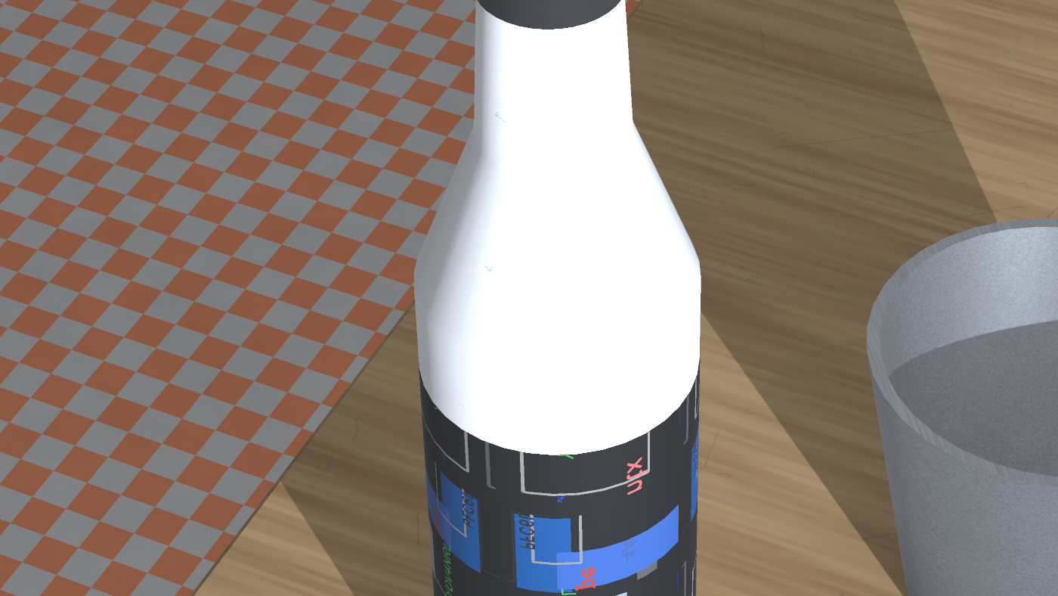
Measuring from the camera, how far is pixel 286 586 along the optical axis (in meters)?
0.778

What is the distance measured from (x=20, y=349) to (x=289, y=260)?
202 mm

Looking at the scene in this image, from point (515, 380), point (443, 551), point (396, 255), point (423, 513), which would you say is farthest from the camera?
point (396, 255)

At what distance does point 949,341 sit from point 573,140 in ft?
0.594

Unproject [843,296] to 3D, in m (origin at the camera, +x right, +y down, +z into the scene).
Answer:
(0.085, -0.001, 0.851)

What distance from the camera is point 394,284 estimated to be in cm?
221.5

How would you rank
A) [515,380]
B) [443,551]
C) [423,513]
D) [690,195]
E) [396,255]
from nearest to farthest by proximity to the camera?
[515,380] → [443,551] → [423,513] → [690,195] → [396,255]

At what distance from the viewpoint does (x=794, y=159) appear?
89.4 centimetres

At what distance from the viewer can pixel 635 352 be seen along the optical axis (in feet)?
2.084

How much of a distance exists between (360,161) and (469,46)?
156 millimetres

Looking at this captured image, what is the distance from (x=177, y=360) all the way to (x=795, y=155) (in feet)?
4.296

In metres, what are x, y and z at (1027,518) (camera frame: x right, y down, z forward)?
(0.111, 0.049, 0.699)

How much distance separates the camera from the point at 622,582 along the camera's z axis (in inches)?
26.71

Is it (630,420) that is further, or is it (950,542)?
(950,542)

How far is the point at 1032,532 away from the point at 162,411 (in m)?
1.469

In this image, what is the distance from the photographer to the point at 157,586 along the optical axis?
200.8cm

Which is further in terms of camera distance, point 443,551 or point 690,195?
point 690,195

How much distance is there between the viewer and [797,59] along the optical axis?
0.928 meters

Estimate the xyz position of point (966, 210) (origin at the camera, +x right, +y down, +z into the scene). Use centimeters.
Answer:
(12.2, -2.4, 87.6)

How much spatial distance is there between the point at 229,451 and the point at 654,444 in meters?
1.460

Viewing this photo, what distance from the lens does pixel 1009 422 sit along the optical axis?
780 mm

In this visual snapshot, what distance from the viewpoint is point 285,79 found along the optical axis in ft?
7.839

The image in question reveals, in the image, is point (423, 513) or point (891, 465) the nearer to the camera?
point (891, 465)
